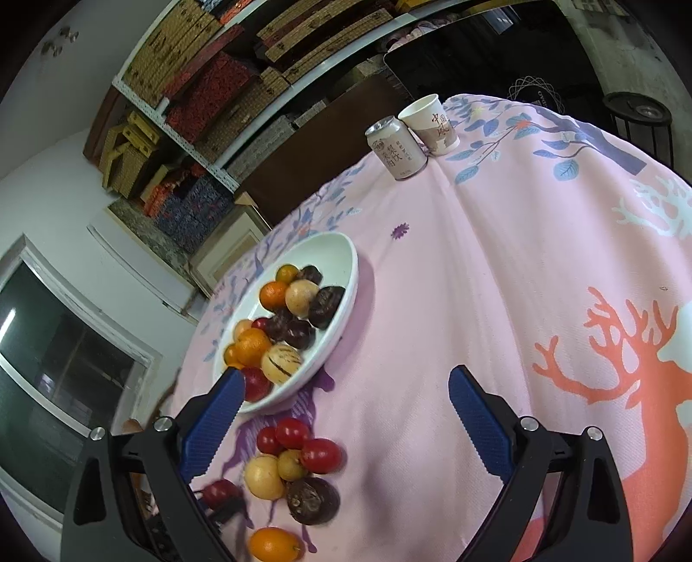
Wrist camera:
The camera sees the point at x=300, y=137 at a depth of 39 inches.
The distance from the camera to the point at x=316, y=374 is 10 inches.
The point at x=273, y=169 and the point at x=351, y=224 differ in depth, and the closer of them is the point at x=351, y=224.
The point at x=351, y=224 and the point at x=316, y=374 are 9 inches apart.
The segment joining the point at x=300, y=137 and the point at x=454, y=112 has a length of 31 inches.
